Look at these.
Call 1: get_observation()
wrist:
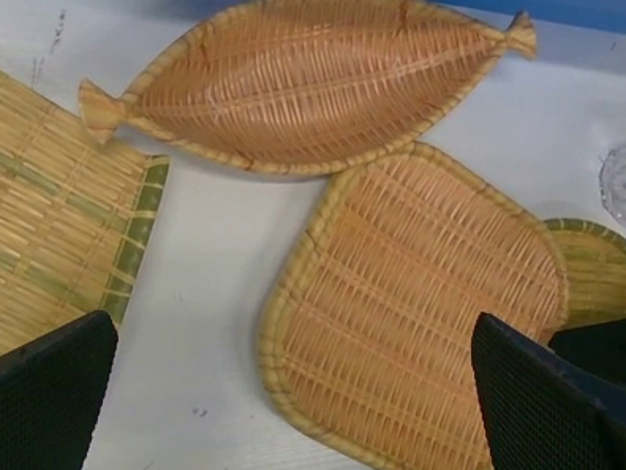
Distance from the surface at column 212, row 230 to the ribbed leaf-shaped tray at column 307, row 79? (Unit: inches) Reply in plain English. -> 4.3 in or so.
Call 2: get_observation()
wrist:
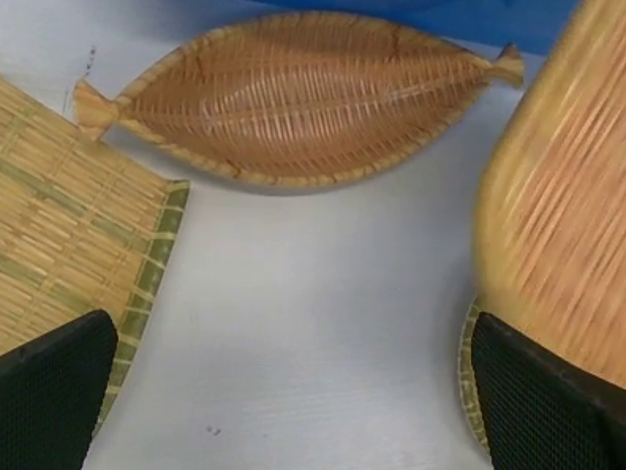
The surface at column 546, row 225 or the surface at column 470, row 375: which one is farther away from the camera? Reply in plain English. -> That would be the surface at column 470, row 375.
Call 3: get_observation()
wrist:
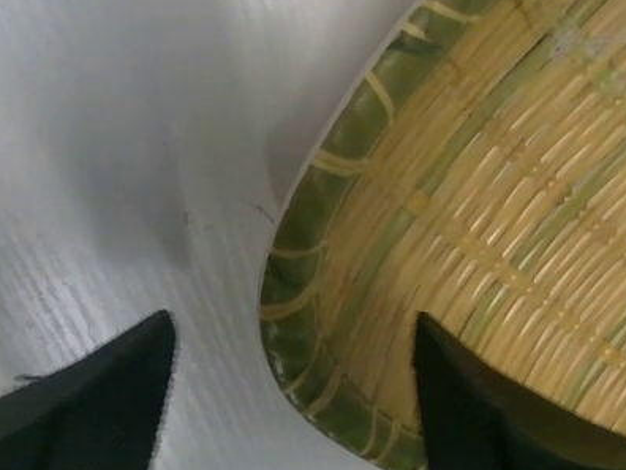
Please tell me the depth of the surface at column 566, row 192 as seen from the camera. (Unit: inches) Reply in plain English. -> Roughly 6.2 in from the viewpoint.
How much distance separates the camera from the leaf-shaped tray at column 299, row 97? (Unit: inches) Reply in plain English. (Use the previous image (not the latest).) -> I'd estimate 15.7 in.
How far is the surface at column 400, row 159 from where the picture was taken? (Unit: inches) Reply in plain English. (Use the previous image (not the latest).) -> Roughly 15.8 in.
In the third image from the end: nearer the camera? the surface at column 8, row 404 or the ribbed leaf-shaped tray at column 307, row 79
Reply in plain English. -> Going with the surface at column 8, row 404.
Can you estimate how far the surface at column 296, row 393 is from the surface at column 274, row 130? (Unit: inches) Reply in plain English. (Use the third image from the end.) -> About 6.1 in.
